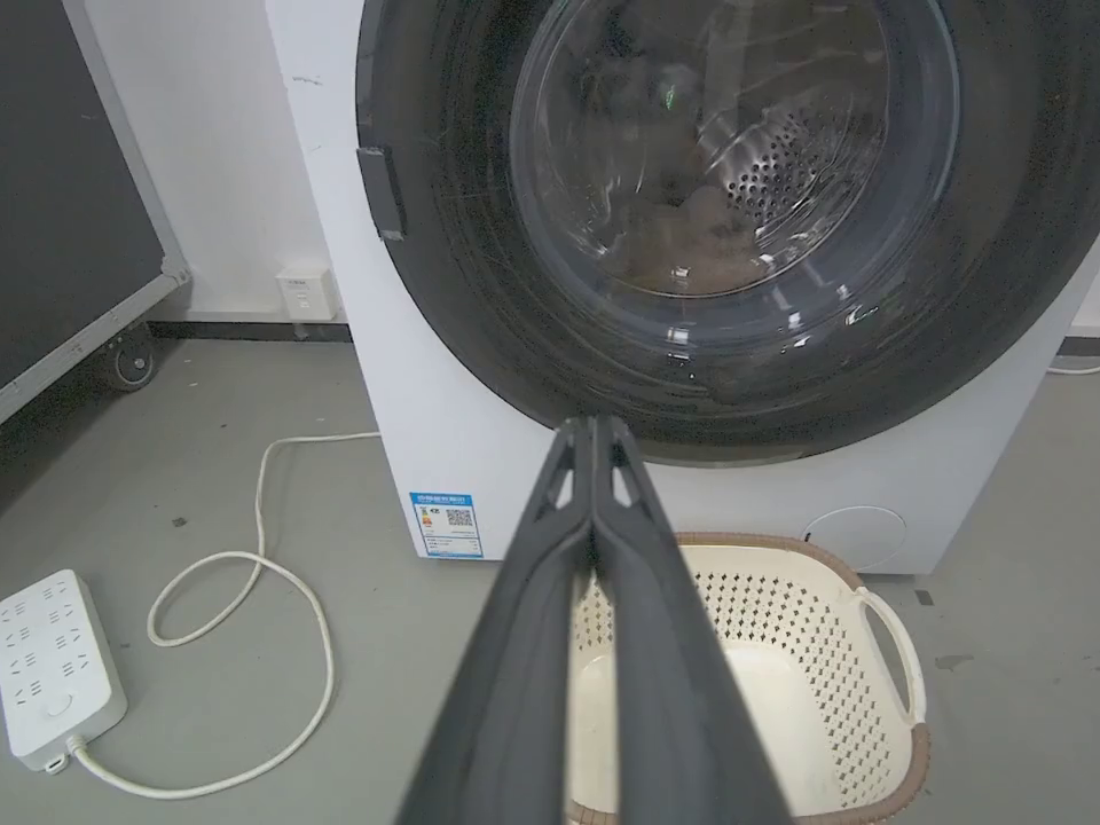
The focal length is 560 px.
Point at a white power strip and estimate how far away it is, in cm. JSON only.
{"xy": [62, 694], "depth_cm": 54.3}
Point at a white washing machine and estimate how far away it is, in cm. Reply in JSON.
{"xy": [720, 219], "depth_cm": 45.0}
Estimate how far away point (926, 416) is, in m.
0.510
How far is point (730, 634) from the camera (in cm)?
60.1
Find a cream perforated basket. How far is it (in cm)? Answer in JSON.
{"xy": [791, 603], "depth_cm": 56.5}
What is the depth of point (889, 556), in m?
0.631
